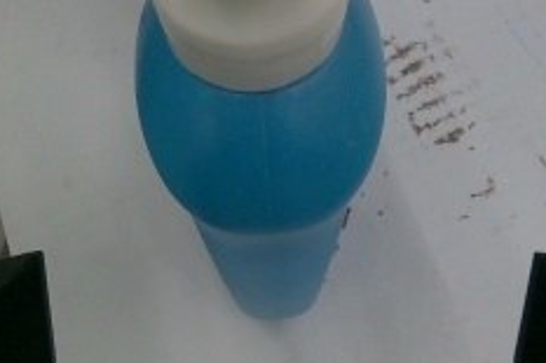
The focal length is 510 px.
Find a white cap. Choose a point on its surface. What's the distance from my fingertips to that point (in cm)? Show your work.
Where the fingertips would meet: pixel (275, 272), depth ≈ 11.2 cm
White cap: pixel (251, 15), depth ≈ 6.9 cm
Ahead = object depth − fingertip depth = 6.9 − 11.2 = -4.3 cm
Right of the fingertips ≈ -0.7 cm
Down from the fingertips ≈ -3.8 cm
Straight-line distance = √(ahead² + right² + down²) = √((-4.3)² + (-0.7)² + (-3.8)²) = 5.8 cm
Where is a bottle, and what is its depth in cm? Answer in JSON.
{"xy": [263, 69], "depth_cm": 8.0}
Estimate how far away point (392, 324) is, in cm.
24.5
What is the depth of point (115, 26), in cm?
30.1
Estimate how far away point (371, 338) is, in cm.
24.4
